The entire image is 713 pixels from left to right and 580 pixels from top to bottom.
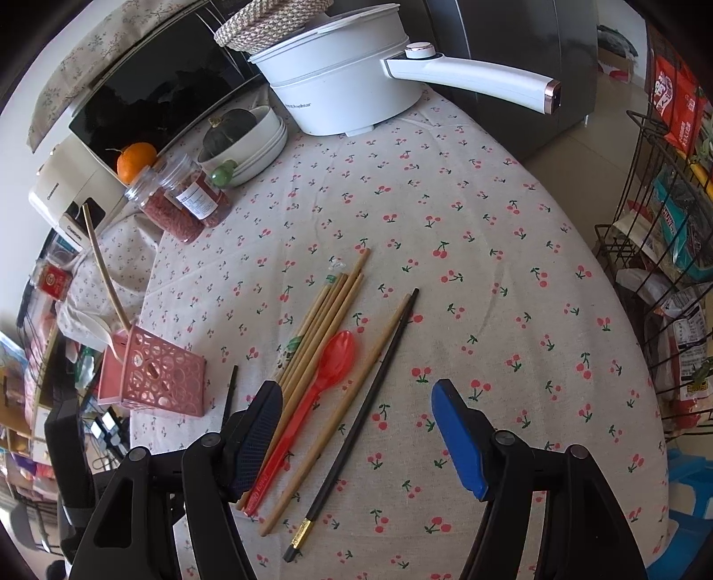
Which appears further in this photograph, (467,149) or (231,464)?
(467,149)

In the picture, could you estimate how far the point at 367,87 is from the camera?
0.864 feet

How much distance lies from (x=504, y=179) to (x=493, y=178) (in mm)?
12

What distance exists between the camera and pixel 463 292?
0.655 feet

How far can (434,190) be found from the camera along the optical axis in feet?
0.825

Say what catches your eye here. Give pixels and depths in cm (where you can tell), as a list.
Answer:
- white electric pot (348, 76)
- wire rack (660, 268)
- oven (147, 89)
- red spoon (330, 366): 20.8 cm
- basket (156, 379): 19.7 cm

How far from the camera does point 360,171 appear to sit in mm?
301

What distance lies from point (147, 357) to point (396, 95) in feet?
1.399

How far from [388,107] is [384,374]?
34.4 centimetres

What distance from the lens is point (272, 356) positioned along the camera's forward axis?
238 millimetres

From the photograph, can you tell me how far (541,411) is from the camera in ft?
0.467

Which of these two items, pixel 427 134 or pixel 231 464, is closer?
pixel 231 464

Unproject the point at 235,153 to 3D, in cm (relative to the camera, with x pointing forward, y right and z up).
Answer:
(32.2, -17.9, 23.4)

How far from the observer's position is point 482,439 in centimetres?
7.5

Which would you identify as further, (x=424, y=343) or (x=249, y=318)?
(x=249, y=318)

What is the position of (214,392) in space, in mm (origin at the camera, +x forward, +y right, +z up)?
(244, -147, -80)

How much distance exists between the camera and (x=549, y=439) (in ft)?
0.433

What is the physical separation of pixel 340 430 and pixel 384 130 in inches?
14.62
